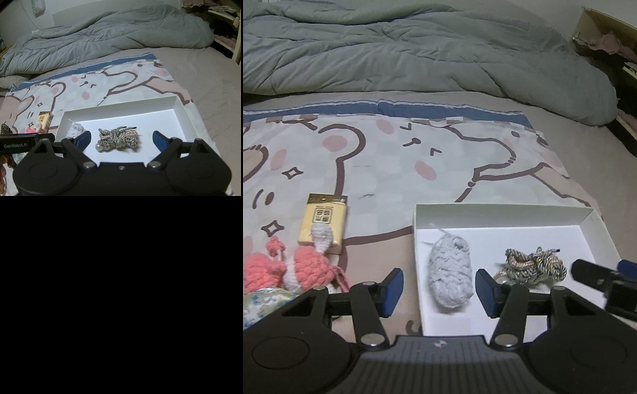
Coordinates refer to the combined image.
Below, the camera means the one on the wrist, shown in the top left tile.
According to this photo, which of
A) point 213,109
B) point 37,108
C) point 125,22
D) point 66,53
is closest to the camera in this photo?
point 213,109

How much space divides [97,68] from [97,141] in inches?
14.39

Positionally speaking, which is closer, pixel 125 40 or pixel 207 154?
pixel 207 154

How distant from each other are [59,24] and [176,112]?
1263 mm

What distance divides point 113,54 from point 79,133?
0.53m

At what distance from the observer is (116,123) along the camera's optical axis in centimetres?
29.4

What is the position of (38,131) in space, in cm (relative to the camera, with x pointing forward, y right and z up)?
(26.7, -26.0, -8.2)

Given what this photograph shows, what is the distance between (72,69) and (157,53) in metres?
0.49

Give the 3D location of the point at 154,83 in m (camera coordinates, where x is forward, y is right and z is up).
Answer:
(0.382, 0.111, 0.076)

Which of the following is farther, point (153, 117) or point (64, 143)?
point (153, 117)

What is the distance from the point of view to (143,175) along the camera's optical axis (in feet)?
0.15

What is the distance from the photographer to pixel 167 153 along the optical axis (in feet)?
0.21

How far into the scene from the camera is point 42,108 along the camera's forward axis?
365mm

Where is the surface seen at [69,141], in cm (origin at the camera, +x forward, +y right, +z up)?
(8.0, -4.4, -3.0)

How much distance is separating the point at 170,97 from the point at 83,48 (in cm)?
58.7

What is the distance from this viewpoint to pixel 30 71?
0.55m

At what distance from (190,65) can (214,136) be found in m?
0.39

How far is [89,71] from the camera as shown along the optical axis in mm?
508

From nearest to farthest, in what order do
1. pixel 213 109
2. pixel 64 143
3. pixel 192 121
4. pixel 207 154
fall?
pixel 207 154 → pixel 64 143 → pixel 192 121 → pixel 213 109

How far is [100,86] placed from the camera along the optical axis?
417mm

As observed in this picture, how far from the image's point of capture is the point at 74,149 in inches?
2.74

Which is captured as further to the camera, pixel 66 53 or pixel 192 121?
pixel 66 53

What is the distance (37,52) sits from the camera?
55.9cm
